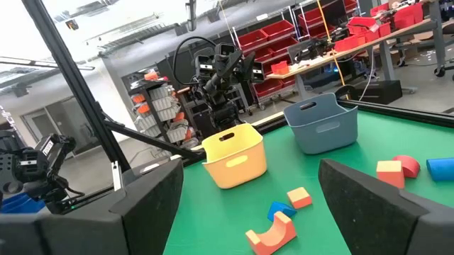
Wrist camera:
How far to go forward till I'm level with the blue block located at [278, 206], in centimeters? Reply in plain English.
Estimated 19.9 cm.

Does the blue block located at [278, 206] lie on the left-hand or right-hand side of the gripper? Reply in plain English.
Right, that's it.

